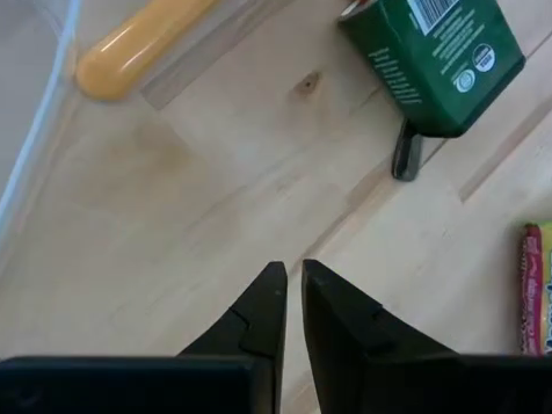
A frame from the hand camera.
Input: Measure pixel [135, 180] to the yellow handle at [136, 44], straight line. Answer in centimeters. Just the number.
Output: 5.6
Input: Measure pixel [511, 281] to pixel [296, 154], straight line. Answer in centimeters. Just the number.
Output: 20.3
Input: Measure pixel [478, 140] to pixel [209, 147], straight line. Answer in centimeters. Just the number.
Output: 17.4
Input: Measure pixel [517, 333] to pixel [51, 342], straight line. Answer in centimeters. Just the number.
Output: 32.0
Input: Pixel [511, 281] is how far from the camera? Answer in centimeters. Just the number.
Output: 28.3
